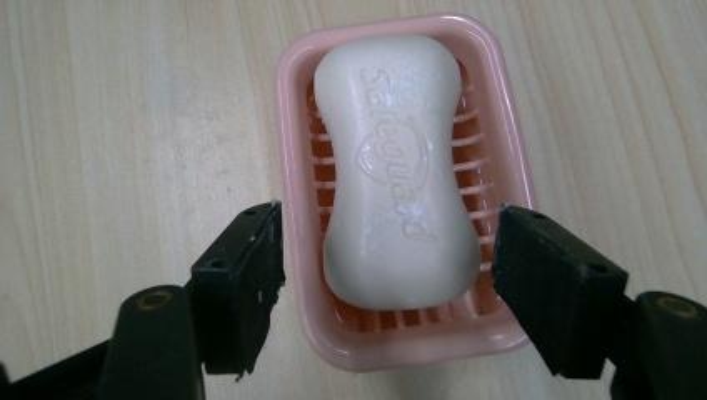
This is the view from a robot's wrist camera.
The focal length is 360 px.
How far does the single soap dish at (292, 167) lie from the point of view of this shot in inches? Return JSON.
Answer: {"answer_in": 5.0}
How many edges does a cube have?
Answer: A cube has 12 edges.
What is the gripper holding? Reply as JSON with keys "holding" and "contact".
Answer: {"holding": null, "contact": "unclear"}
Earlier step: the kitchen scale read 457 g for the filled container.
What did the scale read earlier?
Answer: 457 g
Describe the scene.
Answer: A white bar of soap rests in a pink slatted dish on a pale wood-grain surface. Two dark gripper jaws reach in from the lower left and lower right, one on each side of the dish.
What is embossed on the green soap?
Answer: The soap is white, not green, and it is embossed with "Safeguard" and a shield-like outline.
